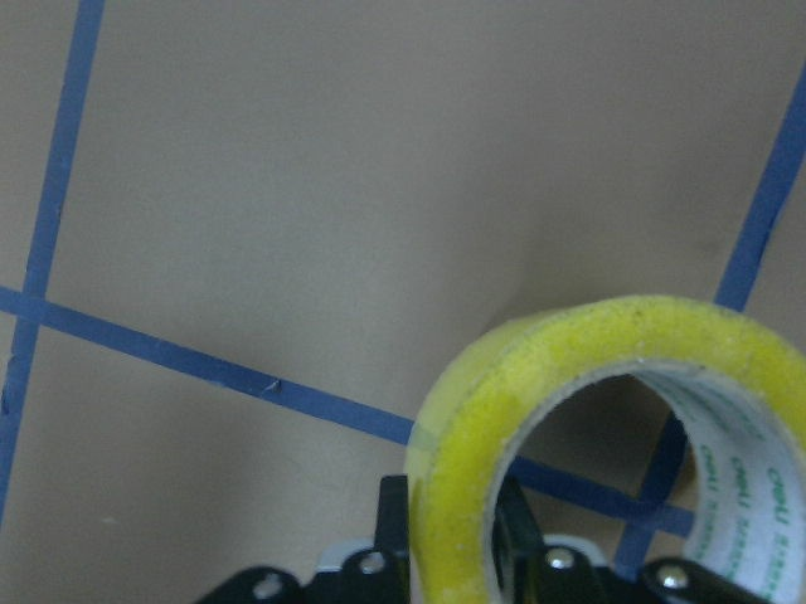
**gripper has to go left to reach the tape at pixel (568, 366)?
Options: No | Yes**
No

